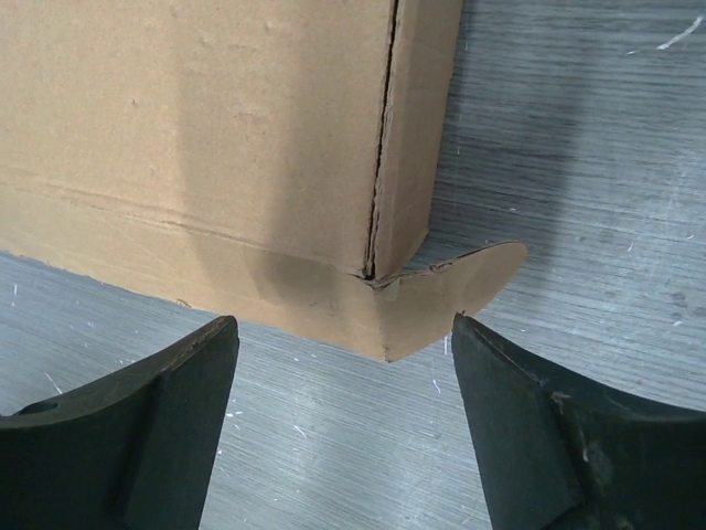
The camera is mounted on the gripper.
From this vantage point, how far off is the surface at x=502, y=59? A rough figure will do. 152 mm
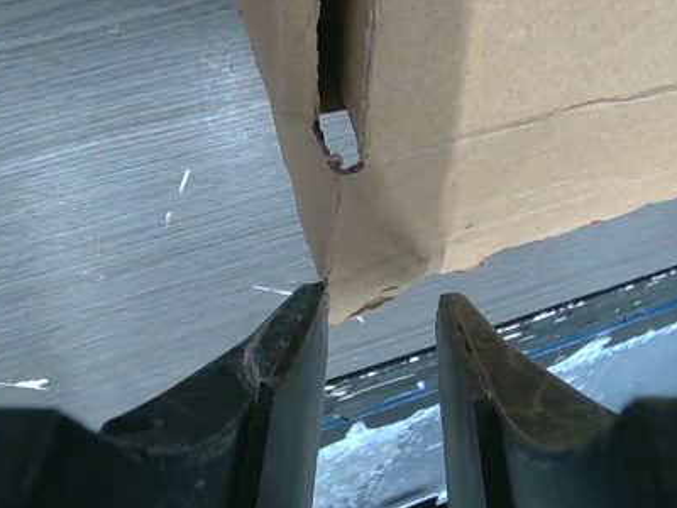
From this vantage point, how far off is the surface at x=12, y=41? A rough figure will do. 144 mm
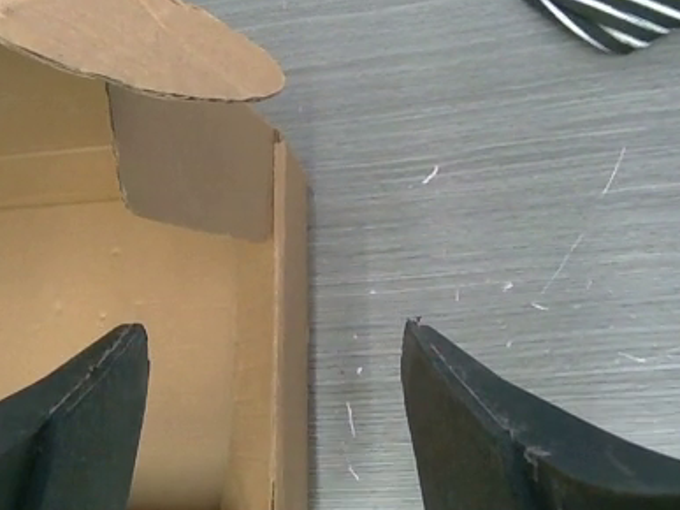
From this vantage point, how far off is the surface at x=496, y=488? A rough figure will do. 85 mm
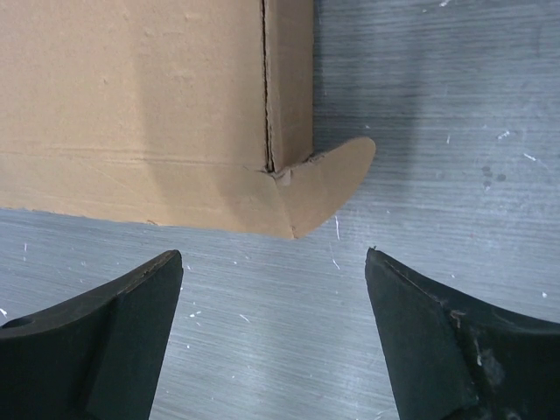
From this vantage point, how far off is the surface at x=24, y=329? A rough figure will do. 66 mm
